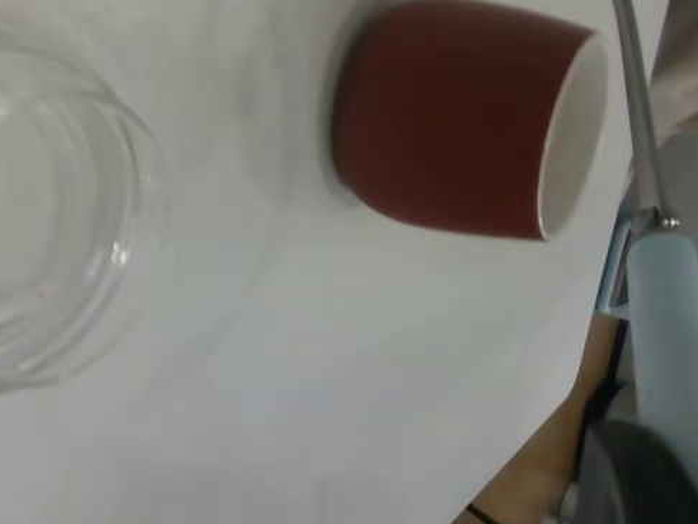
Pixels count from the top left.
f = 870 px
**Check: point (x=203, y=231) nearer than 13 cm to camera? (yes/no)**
no

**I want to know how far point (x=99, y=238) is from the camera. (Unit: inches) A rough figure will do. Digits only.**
10

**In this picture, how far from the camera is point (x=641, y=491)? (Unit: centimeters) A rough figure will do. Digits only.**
10

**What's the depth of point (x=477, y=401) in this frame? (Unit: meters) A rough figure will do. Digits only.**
0.63

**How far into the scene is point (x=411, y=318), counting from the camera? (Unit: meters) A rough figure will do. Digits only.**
0.48

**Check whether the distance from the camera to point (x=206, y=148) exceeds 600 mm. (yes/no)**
no

